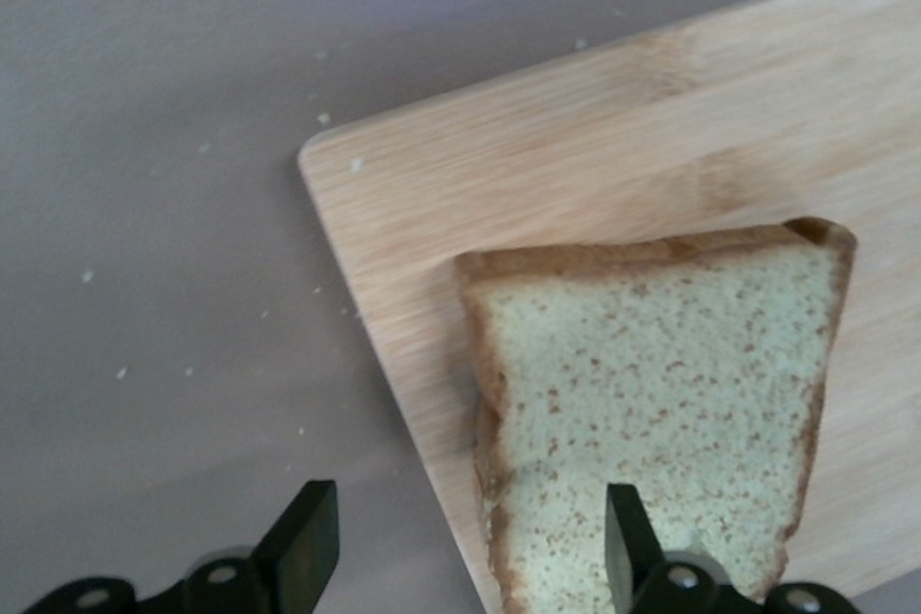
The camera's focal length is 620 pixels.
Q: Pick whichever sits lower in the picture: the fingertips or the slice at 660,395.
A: the fingertips
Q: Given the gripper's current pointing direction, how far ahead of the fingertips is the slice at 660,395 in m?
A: 0.021m
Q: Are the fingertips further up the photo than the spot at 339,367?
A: no
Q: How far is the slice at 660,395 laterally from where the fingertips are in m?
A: right: 0.053m
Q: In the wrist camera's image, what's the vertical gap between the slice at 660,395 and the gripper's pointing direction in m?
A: up: 0.025m
